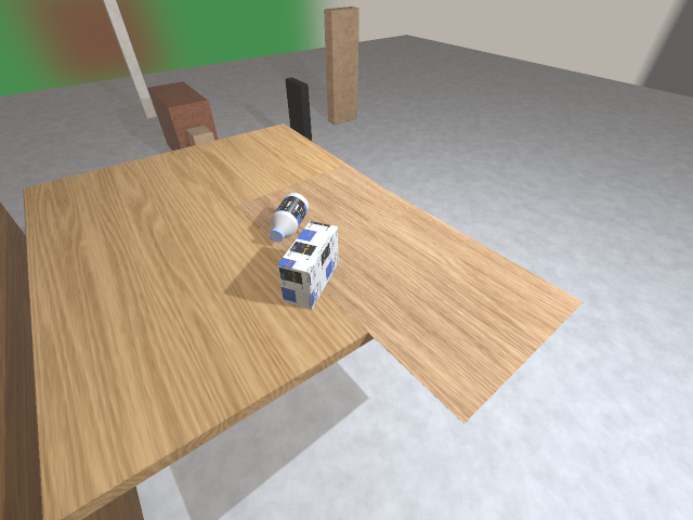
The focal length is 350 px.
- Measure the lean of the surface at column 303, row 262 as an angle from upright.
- 90°
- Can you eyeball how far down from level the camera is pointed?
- 41°
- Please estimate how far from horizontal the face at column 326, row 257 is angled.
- 89°
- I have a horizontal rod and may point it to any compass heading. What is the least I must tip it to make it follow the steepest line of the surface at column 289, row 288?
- 90°
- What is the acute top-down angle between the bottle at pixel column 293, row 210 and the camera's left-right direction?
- 77°
